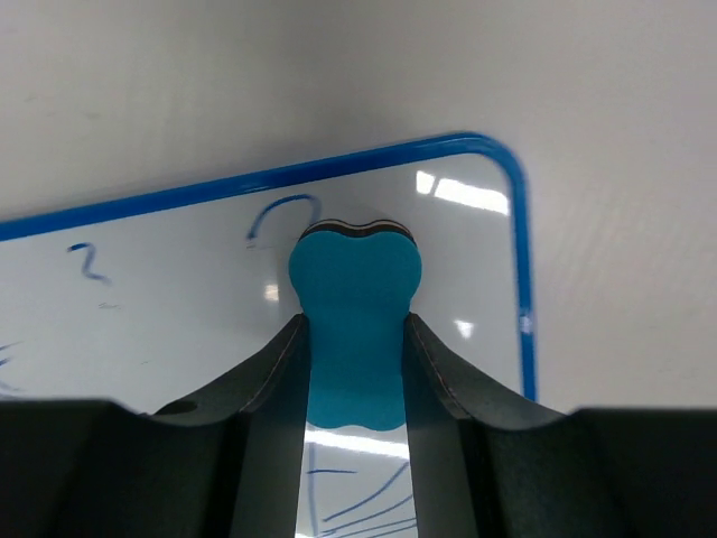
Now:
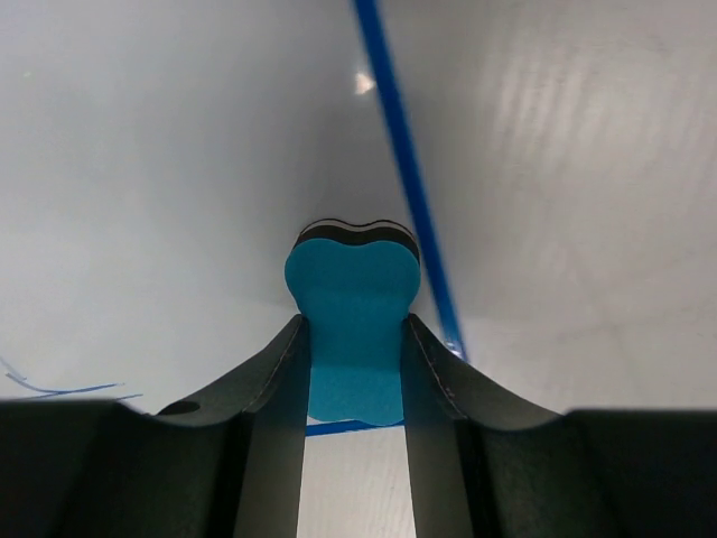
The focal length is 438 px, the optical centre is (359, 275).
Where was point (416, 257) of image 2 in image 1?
moved
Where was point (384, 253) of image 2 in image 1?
moved
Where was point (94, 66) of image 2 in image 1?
hidden
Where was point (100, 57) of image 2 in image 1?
hidden
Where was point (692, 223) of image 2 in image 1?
out of view
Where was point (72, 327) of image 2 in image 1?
hidden
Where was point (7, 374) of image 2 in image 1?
out of view
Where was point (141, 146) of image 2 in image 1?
hidden
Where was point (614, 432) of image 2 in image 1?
on the gripper
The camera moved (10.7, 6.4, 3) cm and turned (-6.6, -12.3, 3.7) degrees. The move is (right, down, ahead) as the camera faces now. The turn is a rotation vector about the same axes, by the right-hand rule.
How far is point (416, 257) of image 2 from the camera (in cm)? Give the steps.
In image 1: it moved, so can't triangulate
Depth ≈ 12.8 cm
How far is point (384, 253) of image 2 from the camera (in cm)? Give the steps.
In image 1: it moved, so can't triangulate
Depth ≈ 12.6 cm
